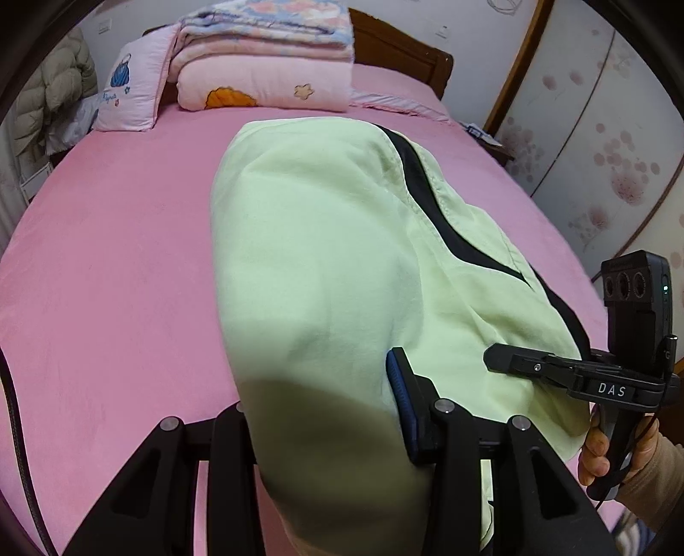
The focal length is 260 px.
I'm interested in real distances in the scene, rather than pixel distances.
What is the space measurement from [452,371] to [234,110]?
956 mm

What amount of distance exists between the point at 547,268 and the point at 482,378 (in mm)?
631

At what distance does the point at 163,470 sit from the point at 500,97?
217.8cm

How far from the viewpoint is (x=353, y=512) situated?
62mm

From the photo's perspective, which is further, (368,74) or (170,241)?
(368,74)

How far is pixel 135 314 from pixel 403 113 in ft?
4.012

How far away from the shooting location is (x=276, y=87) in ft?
2.093

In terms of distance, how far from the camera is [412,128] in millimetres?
890

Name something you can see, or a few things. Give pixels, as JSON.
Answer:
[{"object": "light green garment", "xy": [325, 264]}, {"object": "pillow", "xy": [265, 63]}, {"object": "pink bed", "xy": [107, 257]}]

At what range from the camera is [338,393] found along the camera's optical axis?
8.5 centimetres

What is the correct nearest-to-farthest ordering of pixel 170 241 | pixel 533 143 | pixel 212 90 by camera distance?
pixel 170 241
pixel 212 90
pixel 533 143

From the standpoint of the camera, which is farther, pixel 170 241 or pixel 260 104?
pixel 260 104

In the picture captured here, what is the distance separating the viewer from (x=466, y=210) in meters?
0.214

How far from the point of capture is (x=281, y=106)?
69.9 centimetres

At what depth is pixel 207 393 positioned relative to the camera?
0.854ft

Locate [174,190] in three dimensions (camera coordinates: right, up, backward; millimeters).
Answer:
(-336, 198, -431)

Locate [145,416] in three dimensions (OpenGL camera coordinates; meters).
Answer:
(-0.230, -0.149, -0.219)

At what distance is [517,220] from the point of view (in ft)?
2.194
